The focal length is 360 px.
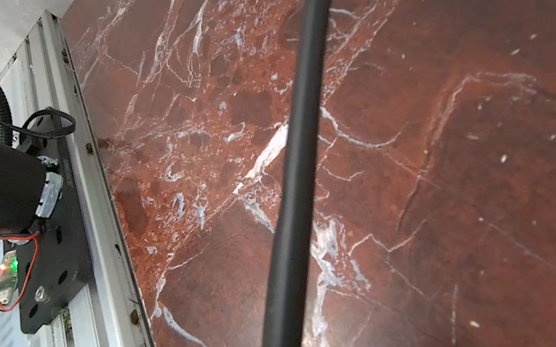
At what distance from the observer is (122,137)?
0.276 m

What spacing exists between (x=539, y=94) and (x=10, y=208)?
318 millimetres

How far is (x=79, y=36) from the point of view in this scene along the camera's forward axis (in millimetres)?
397

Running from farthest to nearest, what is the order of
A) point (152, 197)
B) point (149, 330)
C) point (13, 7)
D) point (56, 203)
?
point (13, 7) > point (56, 203) > point (152, 197) > point (149, 330)

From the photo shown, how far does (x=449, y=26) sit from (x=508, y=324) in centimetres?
11.5

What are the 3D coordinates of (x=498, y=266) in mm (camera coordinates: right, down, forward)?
(74, 30, 120)

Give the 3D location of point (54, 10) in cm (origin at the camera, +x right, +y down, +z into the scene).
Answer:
(-30.9, -20.8, 50.0)

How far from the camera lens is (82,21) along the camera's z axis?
1.329 feet

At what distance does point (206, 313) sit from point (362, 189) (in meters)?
0.096

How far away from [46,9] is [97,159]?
330 millimetres

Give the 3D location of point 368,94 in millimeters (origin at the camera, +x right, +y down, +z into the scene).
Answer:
(42, -34, 172)

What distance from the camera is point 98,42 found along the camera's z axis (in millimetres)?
364

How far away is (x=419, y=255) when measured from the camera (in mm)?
134

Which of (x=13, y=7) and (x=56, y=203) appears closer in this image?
(x=56, y=203)

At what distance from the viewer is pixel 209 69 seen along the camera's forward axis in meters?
0.245

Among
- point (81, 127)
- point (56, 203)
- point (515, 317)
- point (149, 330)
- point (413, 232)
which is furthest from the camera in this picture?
point (81, 127)

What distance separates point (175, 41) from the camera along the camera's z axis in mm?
282

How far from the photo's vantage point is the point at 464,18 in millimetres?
159

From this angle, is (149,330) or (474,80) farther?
(149,330)

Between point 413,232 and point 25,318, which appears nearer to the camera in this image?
point 413,232

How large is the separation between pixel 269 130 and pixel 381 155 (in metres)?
0.066

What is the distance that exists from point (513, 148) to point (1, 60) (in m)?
0.618

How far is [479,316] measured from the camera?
0.385 feet
